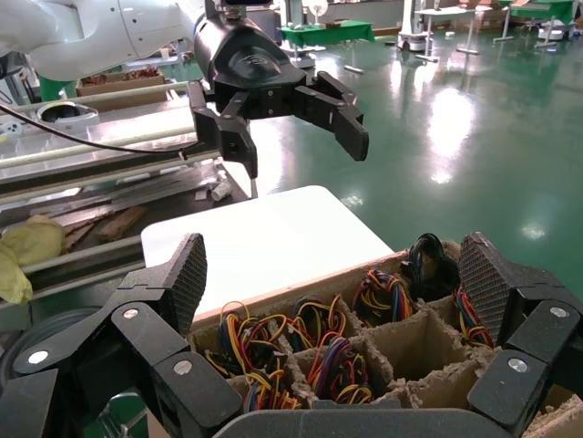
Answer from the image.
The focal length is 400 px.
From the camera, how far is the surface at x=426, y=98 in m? 4.23 metres.
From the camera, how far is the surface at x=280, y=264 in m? 0.99 metres.
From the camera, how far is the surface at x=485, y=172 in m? 2.84 metres.
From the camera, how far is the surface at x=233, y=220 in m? 1.17 metres.
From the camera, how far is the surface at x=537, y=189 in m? 2.61 metres.
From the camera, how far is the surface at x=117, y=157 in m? 1.35 metres.
